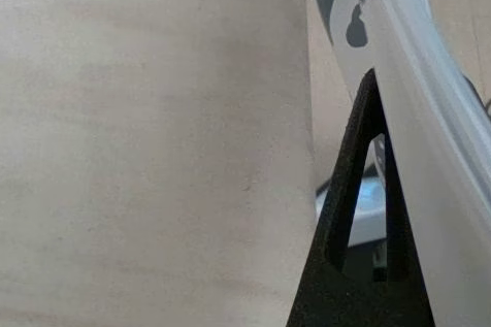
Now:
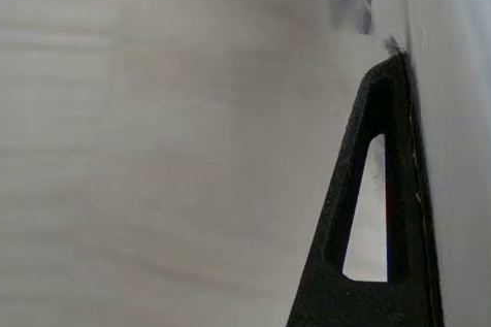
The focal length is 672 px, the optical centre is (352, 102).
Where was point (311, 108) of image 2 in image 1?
[173, 123]
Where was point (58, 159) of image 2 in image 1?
out of view
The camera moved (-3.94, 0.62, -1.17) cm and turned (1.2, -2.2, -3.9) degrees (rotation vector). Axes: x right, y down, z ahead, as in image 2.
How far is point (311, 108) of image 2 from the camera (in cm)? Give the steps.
Match in image 1: (173, 123)
Lens distortion: small
With the camera's turn undone = (173, 123) rotated by (-1.2, 2.2, 3.9) degrees = (199, 126)
Disparity in x = 199 - 311 = -112 px
Pixels from centre = 199 - 352 = -153 px
Depth = (focal length * move right - pixels from centre * move ahead) / disparity = (672 * (-3.94) - (-153) * (-1.17)) / (-112) = (-2647.68 - 179.01) / (-112) = -2826.69 / (-112) = 25.2 cm
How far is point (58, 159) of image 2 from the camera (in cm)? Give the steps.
Match in image 1: out of view, so can't triangulate
Depth ≈ 21.9 cm
